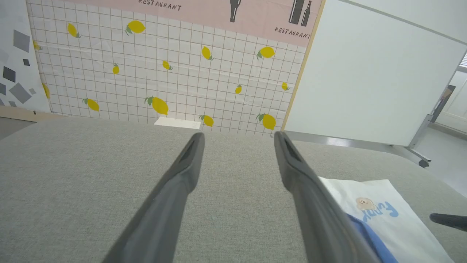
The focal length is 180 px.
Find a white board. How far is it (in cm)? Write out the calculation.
Position in the image: (381, 65)
Opposite edges: (358, 139), (398, 20)
Size in pixels = √((398 − 358)² + (139 − 20)²) = 126 px
Actual size ≈ 78.9 cm
Depth = focal length × actual size / size in pixels = 180 × 78.9 / 126 = 112.7 cm
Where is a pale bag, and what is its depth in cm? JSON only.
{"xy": [414, 237], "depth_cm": 24.5}
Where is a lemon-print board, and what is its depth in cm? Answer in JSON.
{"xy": [153, 65], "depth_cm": 86.5}
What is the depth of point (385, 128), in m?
1.307
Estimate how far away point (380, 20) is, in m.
0.974
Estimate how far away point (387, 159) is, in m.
0.527
